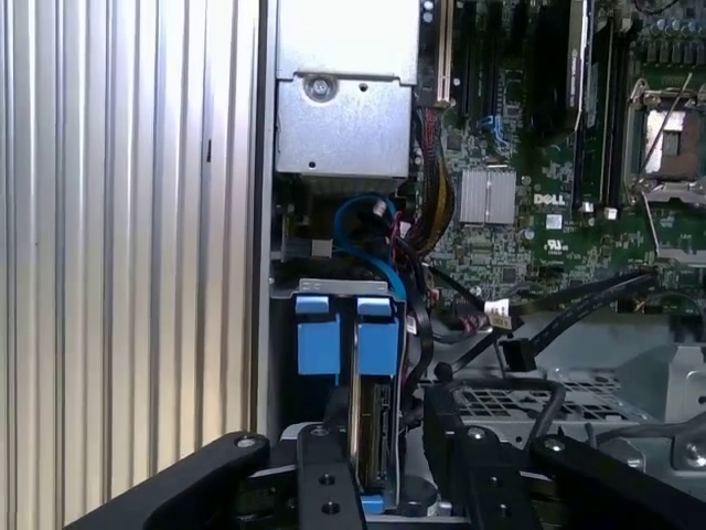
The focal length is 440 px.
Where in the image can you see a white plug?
[499, 315]

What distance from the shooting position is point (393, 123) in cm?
20.4

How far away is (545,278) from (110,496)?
419 mm

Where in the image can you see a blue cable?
[364,221]

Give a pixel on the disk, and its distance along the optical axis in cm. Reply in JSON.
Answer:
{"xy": [374, 434], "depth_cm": 22.9}

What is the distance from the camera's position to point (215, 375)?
375 mm

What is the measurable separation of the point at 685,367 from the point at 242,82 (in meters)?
0.39

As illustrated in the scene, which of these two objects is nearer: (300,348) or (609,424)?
(300,348)

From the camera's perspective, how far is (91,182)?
361mm

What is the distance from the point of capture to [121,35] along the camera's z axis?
354 mm

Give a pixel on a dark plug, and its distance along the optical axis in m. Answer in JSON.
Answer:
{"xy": [517, 353], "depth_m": 0.186}

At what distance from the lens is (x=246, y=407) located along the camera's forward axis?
1.243 ft

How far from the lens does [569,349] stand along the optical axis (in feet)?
1.24

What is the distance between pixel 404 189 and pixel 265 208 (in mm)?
166

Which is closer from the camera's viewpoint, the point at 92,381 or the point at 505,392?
the point at 505,392

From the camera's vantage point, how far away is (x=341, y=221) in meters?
0.28

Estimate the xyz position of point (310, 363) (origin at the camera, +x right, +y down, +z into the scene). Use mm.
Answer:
(-22, 47, 219)

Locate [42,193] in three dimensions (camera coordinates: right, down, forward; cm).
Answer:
(-26.0, -6.3, 36.0)

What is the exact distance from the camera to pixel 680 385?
28.7 cm

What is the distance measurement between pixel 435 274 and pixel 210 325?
195 mm

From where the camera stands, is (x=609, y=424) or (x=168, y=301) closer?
(x=609, y=424)
